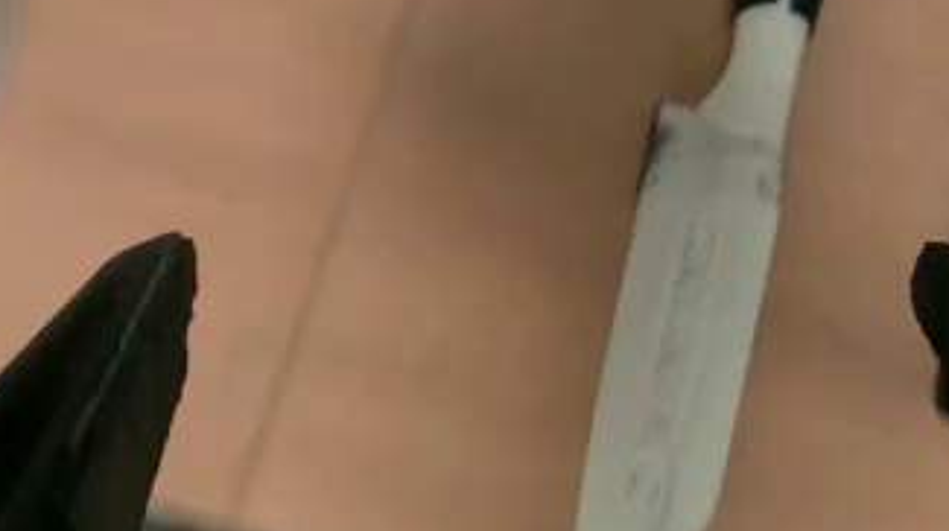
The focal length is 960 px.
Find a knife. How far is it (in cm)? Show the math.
Position in the image: (699, 293)
Endpoints: (637, 207), (775, 236)
Apparent size = √((775 − 637)² + (236 − 207)²) = 141 px
Physical size ≈ 4.6 cm
Depth = focal length × physical size / apparent size = 960 × 4.6 / 141 = 31.3 cm
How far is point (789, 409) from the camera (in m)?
0.32
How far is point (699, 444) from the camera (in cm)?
30.3
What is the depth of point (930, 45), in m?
0.35
